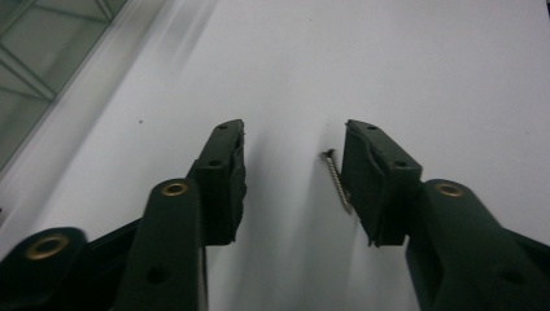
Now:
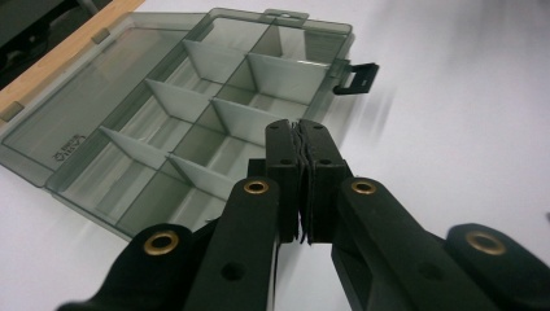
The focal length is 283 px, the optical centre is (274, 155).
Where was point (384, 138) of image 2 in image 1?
[193, 63]
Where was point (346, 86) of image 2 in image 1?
out of view
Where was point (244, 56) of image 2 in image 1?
out of view
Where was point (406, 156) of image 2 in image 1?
[220, 88]
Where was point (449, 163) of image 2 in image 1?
[278, 95]
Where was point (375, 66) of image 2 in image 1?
out of view
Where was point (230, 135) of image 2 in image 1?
out of view
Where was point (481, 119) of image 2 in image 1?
[330, 32]
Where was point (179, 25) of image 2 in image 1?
out of view
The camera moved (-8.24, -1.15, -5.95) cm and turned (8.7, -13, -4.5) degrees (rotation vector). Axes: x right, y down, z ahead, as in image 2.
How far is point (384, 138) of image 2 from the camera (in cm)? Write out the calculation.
In image 1: (193, 63)
Lens distortion: small
Without the rotation = (193, 63) rotated by (-8.7, 13, 4.5) degrees = (266, 108)
Shift in x = 266 - 384 = -118 px
Pixels from centre = 266 - 274 = -8 px
Depth = (focal length * move right - pixels from centre * move ahead) / shift = (283 * (-8.24) - (-8) * (-5.95)) / (-118) = (-2331.92 - 47.6) / (-118) = -2379.52 / (-118) = 20.2 cm
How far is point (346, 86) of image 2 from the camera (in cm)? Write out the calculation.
In image 1: out of view, so can't triangulate
Depth by eye: about 19.7 cm
